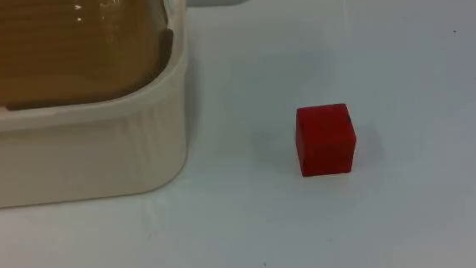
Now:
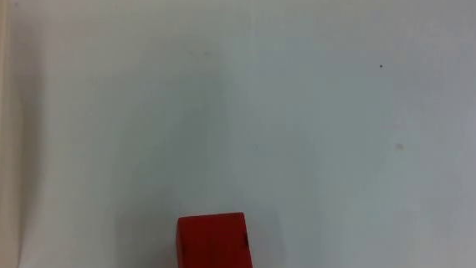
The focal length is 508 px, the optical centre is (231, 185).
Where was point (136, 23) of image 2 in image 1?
[261, 25]
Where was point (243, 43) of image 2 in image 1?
[342, 29]
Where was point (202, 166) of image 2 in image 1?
[313, 101]
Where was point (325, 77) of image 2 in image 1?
[411, 43]
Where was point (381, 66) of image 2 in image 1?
[458, 34]
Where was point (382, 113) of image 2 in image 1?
[462, 62]
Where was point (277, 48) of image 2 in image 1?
[369, 29]
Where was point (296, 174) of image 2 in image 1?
[390, 102]
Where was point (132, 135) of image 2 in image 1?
[261, 86]
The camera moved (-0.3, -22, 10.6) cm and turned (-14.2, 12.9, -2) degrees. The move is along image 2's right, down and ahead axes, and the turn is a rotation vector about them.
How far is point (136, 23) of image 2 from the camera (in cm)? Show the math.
In image 1: (261, 25)
Lens distortion: small
Without the rotation = (261, 25) rotated by (14.2, -12.9, 2) degrees = (151, -133)
Disparity in y = -133 - 23 = -156 px
Pixels from centre = -133 - 185 = -318 px
Depth = (focal length * move down - pixels from centre * move ahead) / disparity = (508 * (-22) - (-318) * 10.6) / (-156) = (-11176 - (-3370.8)) / (-156) = -7805.2 / (-156) = 50.0 cm
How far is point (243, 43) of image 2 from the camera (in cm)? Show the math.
In image 1: (342, 29)
Lens distortion: small
Without the rotation = (342, 29) rotated by (14.2, -12.9, 2) degrees = (239, -115)
Disparity in y = -115 - 43 = -158 px
Pixels from centre = -115 - 185 = -300 px
Depth = (focal length * move down - pixels from centre * move ahead) / disparity = (508 * (-22) - (-300) * 10.6) / (-158) = (-11176 - (-3180)) / (-158) = -7996 / (-158) = 50.6 cm
